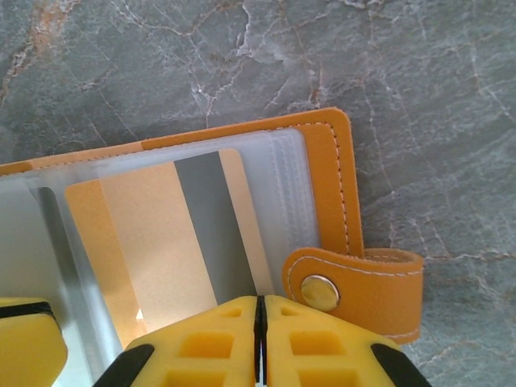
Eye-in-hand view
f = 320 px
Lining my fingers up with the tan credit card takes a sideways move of 1.1 inches left.
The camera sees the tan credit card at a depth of 3.6 inches.
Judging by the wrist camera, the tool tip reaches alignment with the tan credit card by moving up.
